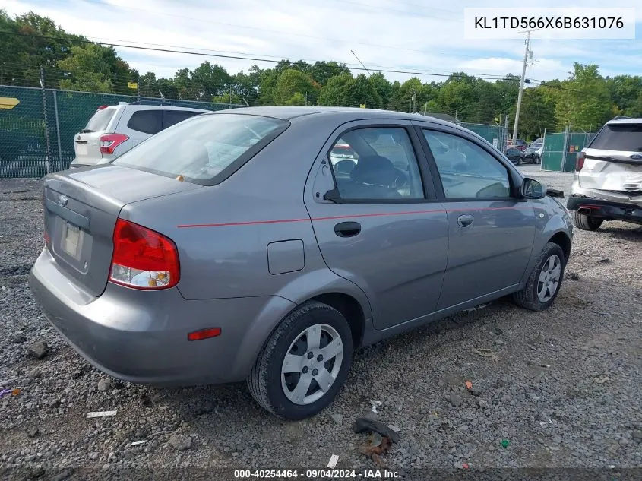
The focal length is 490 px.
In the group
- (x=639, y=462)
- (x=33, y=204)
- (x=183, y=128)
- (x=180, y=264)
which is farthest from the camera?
(x=33, y=204)

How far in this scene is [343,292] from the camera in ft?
9.00

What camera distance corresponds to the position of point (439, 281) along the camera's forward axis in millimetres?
3361

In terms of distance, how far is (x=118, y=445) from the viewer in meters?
2.51

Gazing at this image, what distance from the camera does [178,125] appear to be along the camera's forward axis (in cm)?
352

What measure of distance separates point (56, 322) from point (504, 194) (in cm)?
325

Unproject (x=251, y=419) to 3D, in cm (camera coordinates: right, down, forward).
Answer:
(-39, 101, 278)

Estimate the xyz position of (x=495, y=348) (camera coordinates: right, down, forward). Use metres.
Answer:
(1.35, 0.84, 3.83)

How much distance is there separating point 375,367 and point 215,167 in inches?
70.0

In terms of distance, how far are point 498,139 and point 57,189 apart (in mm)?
22203

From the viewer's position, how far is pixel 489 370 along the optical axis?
3.47 m

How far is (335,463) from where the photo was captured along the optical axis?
8.11ft

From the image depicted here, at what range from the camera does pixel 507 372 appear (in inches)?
136

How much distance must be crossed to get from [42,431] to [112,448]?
16.6 inches

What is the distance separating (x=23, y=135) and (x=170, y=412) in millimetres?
12200

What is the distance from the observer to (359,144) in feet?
10.1

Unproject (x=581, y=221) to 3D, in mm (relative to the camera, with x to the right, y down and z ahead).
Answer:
(4533, -330, 8594)

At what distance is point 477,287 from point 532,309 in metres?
1.14

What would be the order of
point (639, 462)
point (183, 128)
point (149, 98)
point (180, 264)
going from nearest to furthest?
point (180, 264) → point (639, 462) → point (183, 128) → point (149, 98)

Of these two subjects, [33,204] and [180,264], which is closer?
[180,264]

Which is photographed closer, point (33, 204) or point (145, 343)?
point (145, 343)

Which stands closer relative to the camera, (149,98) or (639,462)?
(639,462)

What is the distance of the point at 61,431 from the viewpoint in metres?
2.58
